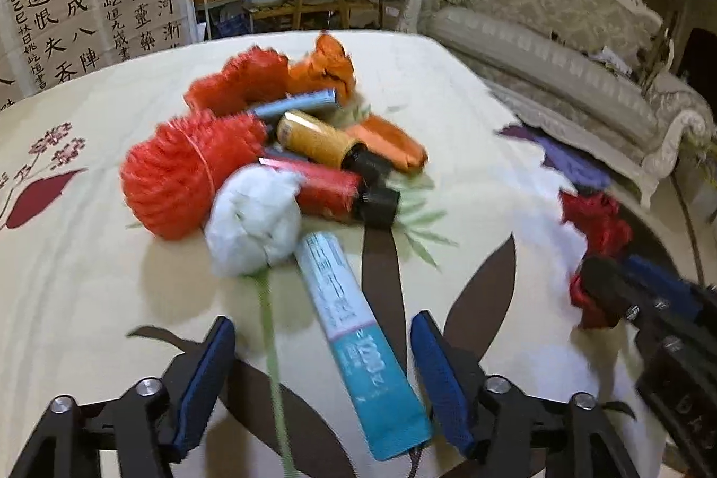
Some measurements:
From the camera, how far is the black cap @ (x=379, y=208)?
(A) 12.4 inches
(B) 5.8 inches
(B)
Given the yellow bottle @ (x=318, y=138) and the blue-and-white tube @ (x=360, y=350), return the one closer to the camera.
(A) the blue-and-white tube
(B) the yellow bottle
(A)
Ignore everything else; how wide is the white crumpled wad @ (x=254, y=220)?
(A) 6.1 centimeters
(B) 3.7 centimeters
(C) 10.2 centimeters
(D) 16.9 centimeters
(B)
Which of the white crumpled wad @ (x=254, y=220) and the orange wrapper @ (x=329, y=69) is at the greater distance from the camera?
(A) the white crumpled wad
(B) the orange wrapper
(B)
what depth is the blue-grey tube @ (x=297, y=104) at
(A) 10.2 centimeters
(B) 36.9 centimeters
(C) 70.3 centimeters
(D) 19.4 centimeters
(D)
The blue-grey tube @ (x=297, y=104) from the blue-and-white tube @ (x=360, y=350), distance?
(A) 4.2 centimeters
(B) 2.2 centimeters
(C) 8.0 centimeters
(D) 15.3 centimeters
(D)
